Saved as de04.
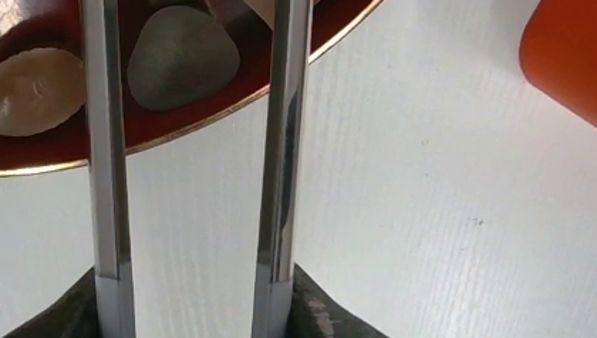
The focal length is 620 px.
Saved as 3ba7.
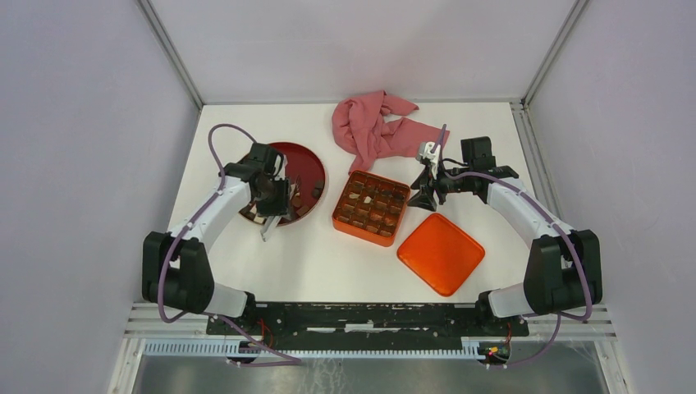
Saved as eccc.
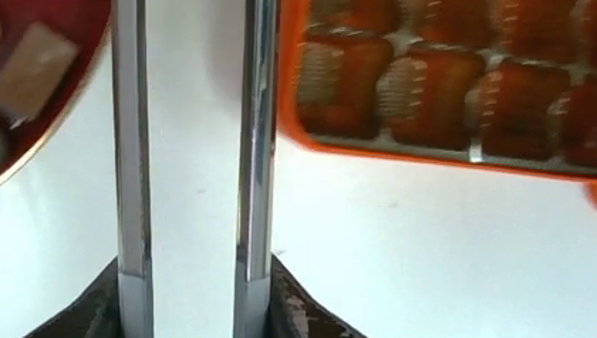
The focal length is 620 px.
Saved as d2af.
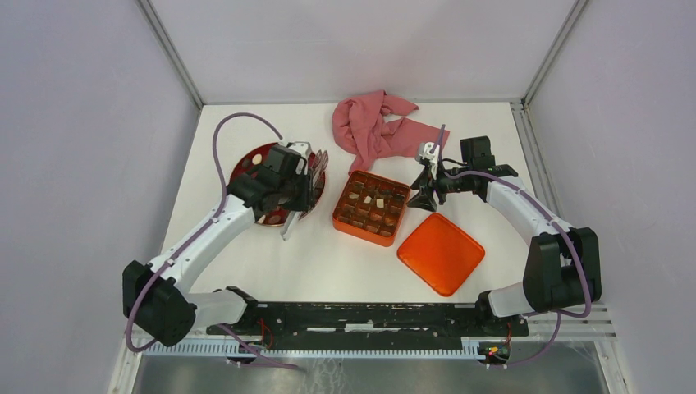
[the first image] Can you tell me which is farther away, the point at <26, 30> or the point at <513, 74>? I think the point at <513, 74>.
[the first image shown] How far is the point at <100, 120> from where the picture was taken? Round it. 10cm, roughly.
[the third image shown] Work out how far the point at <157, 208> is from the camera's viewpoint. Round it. It's roughly 29cm from the lens.
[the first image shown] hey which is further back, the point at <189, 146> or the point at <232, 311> The point at <232, 311>, by depth.
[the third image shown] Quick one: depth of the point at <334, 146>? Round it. About 25cm from the camera.
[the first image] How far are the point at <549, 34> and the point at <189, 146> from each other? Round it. Roughly 13cm in a straight line.
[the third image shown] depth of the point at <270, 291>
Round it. It's roughly 11cm from the lens.
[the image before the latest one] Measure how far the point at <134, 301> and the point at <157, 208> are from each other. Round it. I'd say 18cm.
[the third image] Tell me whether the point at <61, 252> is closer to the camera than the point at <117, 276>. Nope
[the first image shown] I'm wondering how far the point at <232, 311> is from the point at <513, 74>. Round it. The distance is about 15cm.
